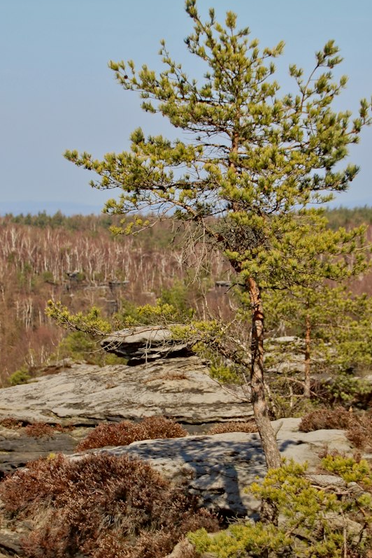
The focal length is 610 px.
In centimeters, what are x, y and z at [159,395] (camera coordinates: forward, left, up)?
(1921, 86, -372)

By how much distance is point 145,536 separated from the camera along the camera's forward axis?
1119cm

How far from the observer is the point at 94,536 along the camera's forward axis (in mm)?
11762

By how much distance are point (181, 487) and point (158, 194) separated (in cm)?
626

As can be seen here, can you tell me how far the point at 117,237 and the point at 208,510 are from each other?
5.68m

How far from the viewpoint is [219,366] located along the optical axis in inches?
416

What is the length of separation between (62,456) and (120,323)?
16.4ft

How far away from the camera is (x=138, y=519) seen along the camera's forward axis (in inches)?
468

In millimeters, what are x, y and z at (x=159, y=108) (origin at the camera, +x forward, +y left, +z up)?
(9920, 428, 2610)

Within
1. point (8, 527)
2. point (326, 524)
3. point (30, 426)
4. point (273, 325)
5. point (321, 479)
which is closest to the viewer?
point (326, 524)

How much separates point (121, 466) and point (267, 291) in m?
5.45

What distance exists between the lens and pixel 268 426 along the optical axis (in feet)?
32.8

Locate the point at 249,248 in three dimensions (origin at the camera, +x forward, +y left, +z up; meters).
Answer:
(10.10, -1.02, 0.47)

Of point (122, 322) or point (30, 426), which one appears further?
point (30, 426)

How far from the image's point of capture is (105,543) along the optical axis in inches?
443

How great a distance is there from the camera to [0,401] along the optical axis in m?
21.6

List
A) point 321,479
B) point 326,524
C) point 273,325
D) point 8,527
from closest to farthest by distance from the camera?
point 326,524 → point 321,479 → point 8,527 → point 273,325

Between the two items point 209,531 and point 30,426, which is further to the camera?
point 30,426

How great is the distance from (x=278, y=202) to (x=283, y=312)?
4.64 m

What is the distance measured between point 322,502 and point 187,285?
3.99 m

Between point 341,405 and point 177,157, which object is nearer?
point 177,157

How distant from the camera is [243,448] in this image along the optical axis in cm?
1382

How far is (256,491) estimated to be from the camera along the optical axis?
7931 millimetres
